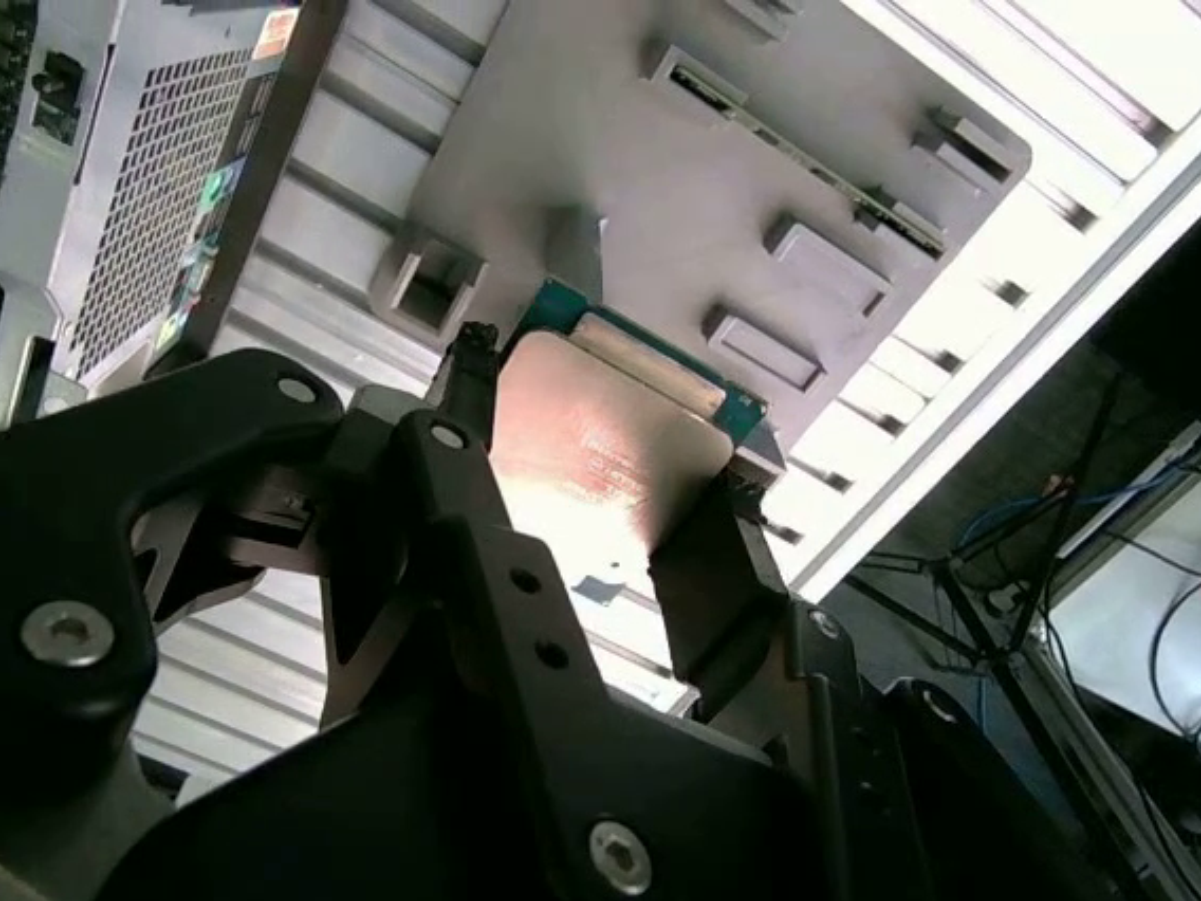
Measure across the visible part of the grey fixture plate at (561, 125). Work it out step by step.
Actual span ≈ 21.5 cm
Opposite edges: (478, 71), (921, 293)
Apparent span = √((921 - 478)² + (293 - 71)²) = 496 px
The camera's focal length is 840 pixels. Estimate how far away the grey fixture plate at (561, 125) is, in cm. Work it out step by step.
Distance from the camera = focal length · actual span / apparent span = 840 · 21.5 / 496 = 36.4 cm
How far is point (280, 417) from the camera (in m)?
0.099
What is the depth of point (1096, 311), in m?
0.384
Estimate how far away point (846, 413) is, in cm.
41.9
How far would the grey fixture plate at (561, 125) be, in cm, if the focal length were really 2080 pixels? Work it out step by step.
Distance from the camera = focal length · actual span / apparent span = 2080 · 21.5 / 496 = 90.2 cm
